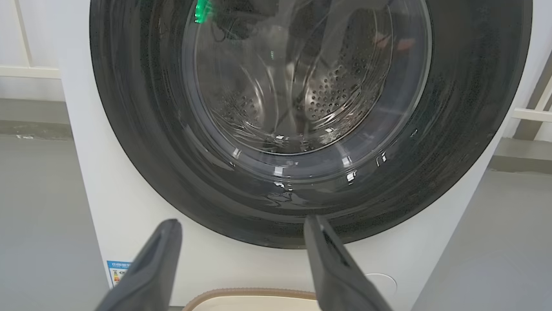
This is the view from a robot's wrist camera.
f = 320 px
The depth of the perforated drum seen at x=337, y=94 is 439 mm.
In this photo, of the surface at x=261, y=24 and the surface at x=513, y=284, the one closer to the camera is the surface at x=261, y=24.
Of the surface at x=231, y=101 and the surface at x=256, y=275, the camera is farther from the surface at x=256, y=275.
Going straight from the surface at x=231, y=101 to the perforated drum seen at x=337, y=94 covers 140 mm.
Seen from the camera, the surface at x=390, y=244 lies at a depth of 526 mm.
